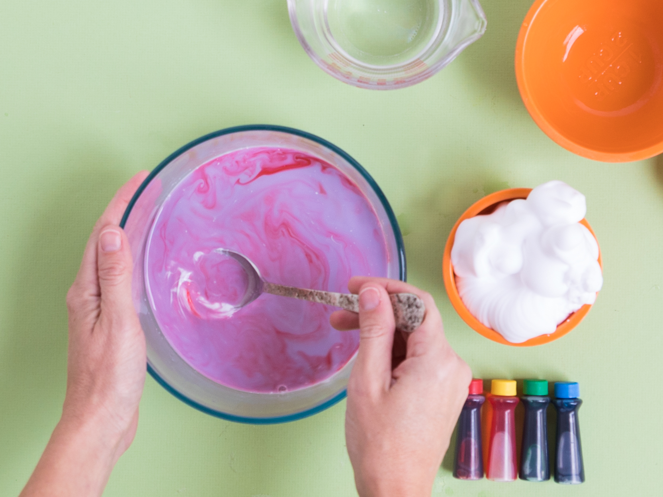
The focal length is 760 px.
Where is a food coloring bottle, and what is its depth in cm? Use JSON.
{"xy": [568, 435], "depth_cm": 55.0}
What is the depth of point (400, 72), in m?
0.554
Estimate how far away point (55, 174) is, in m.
0.567
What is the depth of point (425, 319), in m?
0.476
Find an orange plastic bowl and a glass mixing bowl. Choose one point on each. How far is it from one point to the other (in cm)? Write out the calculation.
Orange plastic bowl: pixel (453, 290), depth ~ 52.6 cm
Glass mixing bowl: pixel (154, 337), depth ~ 55.3 cm
Gap across the image ~ 21.6 cm
Depth gap = 55.3 - 52.6 = 2.7 cm
Total distance = sqrt(gap across the image**2 + depth gap**2) = sqrt(21.6**2 + 2.7**2) = 21.8 cm
